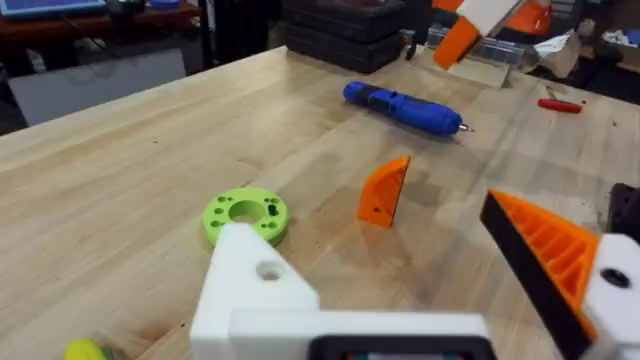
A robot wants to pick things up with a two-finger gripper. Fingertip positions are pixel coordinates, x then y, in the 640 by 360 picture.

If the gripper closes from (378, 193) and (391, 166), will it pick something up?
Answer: Yes

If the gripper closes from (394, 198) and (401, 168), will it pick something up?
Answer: Yes

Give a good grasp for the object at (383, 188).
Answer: [[366, 164], [405, 197]]

